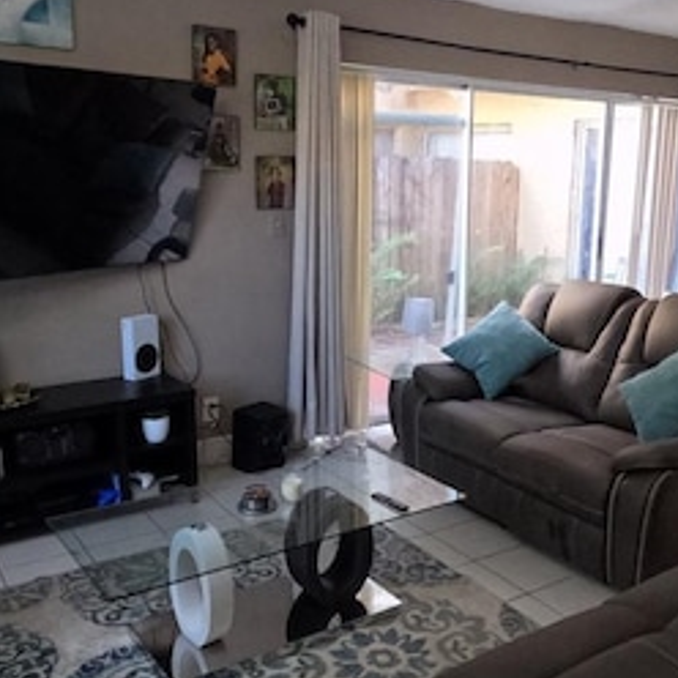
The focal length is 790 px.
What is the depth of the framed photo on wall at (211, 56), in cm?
367.8
